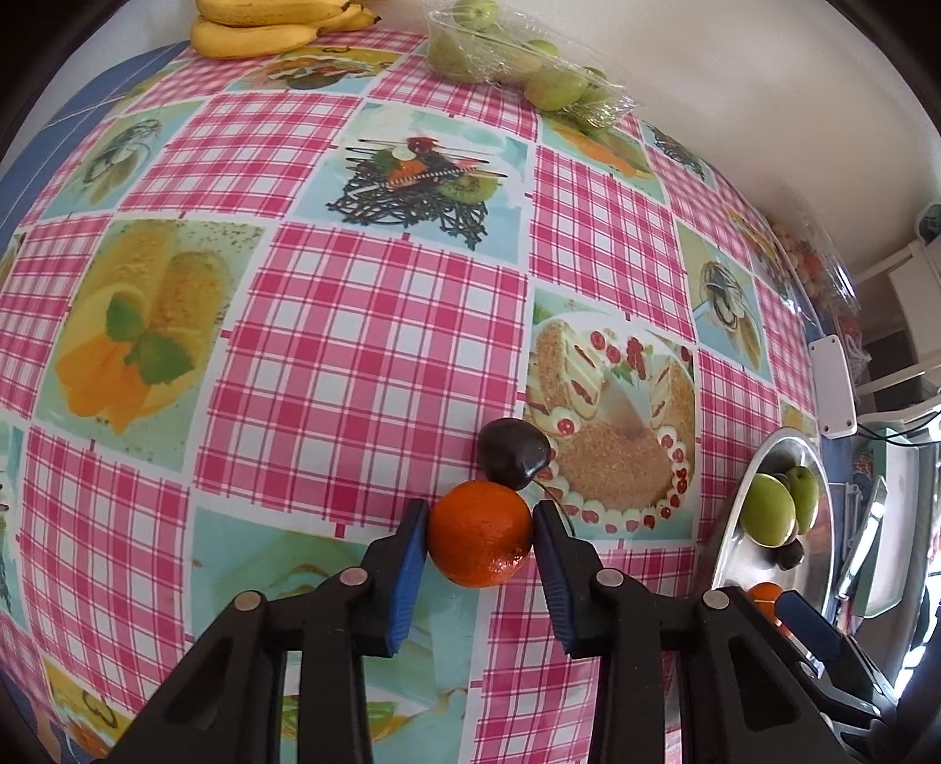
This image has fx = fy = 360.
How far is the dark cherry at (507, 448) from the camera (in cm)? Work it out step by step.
Actual size: about 2.6 cm
Endpoints: (484, 426), (536, 476)
Apparent size = sqrt((536 - 484)^2 + (476 - 426)^2) = 72 px
Depth = focal length * actual size / apparent size = 360 * 2.6 / 72 = 13.0 cm
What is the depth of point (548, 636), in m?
0.130
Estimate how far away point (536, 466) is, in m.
0.127
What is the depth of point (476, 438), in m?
0.140
